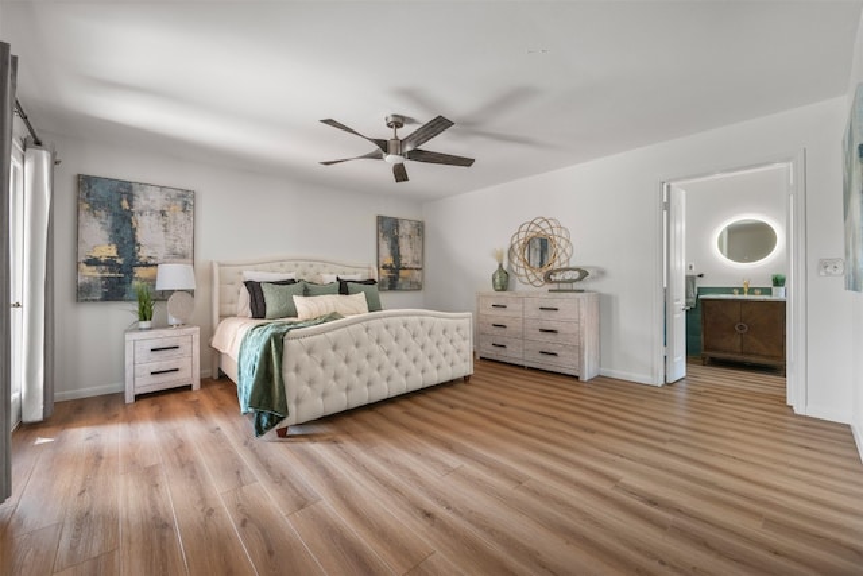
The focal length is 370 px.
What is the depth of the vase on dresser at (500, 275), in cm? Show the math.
Endpoints: (500, 262), (500, 291)
Real size ≈ 37.5 cm
Size in the image = 291 - 262 = 29 px
Depth = focal length × real size / size in the image = 370 × 37.5 / 29 = 478.4 cm
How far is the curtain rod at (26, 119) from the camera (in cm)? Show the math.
Endpoints: (15, 99), (42, 145)
Real size ≈ 37.0 cm
Size in the image = √((42 - 15)² + (145 - 99)²) = 53 px
Depth = focal length × real size / size in the image = 370 × 37.0 / 53 = 258.3 cm
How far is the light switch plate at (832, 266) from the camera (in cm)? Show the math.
Endpoints: (818, 266), (844, 266)
Real size ≈ 19.0 cm
Size in the image = 844 - 818 = 26 px
Depth = focal length × real size / size in the image = 370 × 19.0 / 26 = 270.4 cm
